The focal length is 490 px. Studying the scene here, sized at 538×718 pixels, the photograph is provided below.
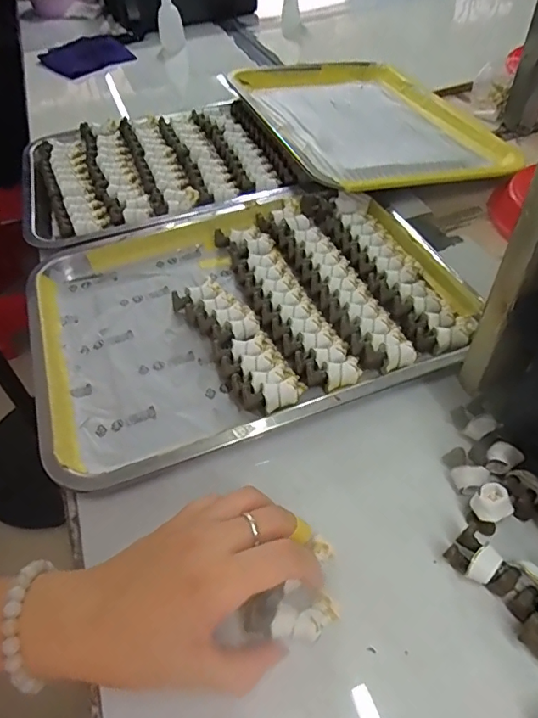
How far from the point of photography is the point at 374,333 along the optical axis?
14.93 inches

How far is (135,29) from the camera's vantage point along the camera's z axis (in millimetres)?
1000

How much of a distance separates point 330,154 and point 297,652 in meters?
0.486

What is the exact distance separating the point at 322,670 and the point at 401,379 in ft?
0.625

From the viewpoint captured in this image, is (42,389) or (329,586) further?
(42,389)

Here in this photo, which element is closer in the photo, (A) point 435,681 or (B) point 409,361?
(A) point 435,681

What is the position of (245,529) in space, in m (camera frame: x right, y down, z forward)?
(-0.012, 0.087, 0.252)

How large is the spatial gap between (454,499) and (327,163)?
381 millimetres

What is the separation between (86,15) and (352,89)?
0.790 m

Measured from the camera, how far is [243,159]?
0.565m

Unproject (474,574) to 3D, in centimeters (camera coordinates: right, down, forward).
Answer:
(11.3, 11.8, 27.0)

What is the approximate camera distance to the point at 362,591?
280 mm

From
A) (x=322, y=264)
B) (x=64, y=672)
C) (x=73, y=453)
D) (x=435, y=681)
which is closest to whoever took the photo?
(x=64, y=672)

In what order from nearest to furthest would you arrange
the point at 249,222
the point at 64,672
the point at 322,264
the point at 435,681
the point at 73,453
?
1. the point at 64,672
2. the point at 435,681
3. the point at 73,453
4. the point at 322,264
5. the point at 249,222

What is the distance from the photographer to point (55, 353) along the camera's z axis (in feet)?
1.303

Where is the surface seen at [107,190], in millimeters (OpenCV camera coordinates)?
(-178, -185, 539)

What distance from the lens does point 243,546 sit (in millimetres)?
243

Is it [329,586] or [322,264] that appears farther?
[322,264]

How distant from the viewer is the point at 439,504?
0.309 m

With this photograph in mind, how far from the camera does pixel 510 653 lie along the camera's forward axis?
25.9cm

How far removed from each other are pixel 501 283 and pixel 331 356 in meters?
0.127

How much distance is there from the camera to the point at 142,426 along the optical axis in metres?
0.359

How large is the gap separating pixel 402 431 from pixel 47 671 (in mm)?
246
